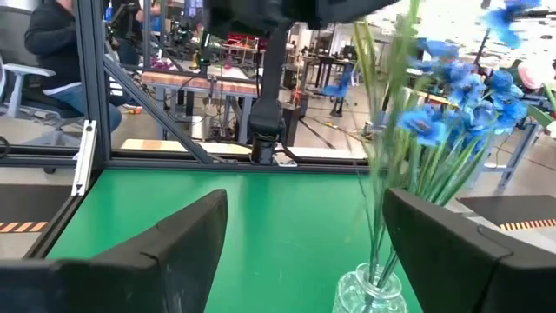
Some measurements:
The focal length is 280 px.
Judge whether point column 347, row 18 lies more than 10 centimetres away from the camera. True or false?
True.
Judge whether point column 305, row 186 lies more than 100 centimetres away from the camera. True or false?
False.
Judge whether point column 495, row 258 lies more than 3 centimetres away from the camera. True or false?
True.
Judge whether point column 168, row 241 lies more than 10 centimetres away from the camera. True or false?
False.
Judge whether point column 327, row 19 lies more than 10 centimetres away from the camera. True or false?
True.
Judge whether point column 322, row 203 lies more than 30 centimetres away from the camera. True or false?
True.
